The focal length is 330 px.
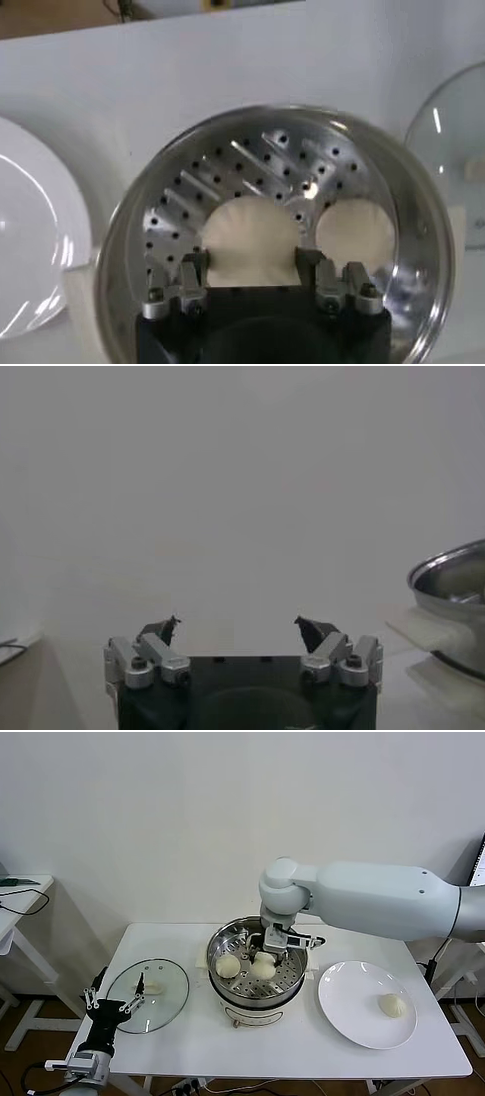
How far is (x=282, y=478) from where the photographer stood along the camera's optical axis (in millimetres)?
631

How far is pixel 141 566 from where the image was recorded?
0.64m

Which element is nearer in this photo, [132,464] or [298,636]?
[132,464]

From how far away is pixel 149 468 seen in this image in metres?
0.62

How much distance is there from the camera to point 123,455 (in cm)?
61.2

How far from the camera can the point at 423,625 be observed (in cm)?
33.7

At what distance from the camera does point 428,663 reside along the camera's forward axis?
36.8cm

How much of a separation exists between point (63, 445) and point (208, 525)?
0.32 metres

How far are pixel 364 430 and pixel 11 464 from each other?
2.259 ft

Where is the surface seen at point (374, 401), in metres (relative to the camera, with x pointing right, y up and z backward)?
(0.245, 0.272, -0.620)

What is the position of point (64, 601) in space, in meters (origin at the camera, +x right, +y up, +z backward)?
(-0.371, -0.112, -0.650)

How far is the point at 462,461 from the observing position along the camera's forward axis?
2.116 feet

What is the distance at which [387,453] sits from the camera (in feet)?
2.08

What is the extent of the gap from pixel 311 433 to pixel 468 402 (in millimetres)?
297

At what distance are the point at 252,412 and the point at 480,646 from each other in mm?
500

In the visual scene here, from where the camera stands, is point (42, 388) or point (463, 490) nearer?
point (42, 388)

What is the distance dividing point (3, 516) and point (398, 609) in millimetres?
822

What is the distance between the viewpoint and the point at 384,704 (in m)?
0.55

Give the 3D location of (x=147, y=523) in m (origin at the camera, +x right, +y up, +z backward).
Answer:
(-0.189, 0.048, -0.632)

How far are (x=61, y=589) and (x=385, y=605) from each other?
667mm
